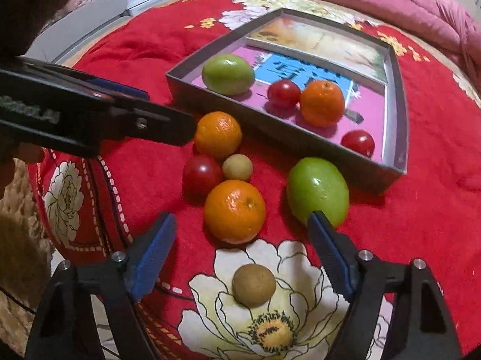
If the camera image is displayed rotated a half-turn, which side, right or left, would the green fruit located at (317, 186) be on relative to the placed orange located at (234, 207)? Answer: left
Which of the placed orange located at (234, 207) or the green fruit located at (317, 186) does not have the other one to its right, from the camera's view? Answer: the green fruit
